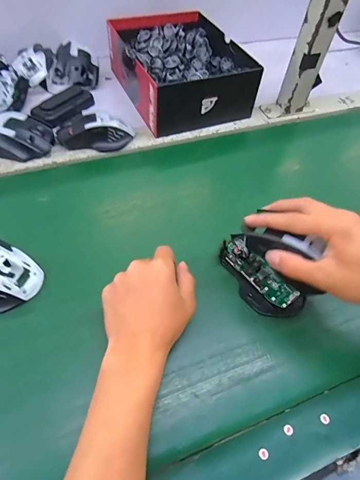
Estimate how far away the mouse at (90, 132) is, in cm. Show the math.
Edge pixels: (56, 130), (134, 135)
Actual size ~ 12.1 cm
Size in the image = sqrt((134 - 56)**2 + (135 - 130)**2) = 78 px
Focal length ~ 330 px
Depth = focal length * actual size / size in the image = 330 * 12.1 / 78 = 51.2 cm
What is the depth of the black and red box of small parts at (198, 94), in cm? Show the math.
Edge pixels: (110, 67), (263, 67)
Actual size ~ 27.3 cm
Size in the image = 263 - 110 = 153 px
Depth = focal length * actual size / size in the image = 330 * 27.3 / 153 = 58.9 cm
